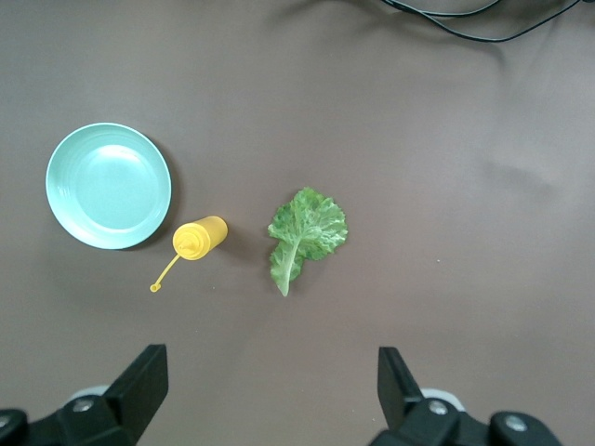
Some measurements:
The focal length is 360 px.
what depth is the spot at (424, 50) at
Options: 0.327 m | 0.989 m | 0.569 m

0.569 m

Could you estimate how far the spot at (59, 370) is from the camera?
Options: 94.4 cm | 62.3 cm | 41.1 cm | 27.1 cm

62.3 cm

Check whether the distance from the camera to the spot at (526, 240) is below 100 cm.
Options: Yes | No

Yes

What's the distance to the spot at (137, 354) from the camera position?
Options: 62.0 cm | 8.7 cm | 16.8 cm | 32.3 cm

62.0 cm

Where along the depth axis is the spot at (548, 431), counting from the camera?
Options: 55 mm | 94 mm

94 mm

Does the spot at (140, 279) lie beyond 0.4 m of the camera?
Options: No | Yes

Yes

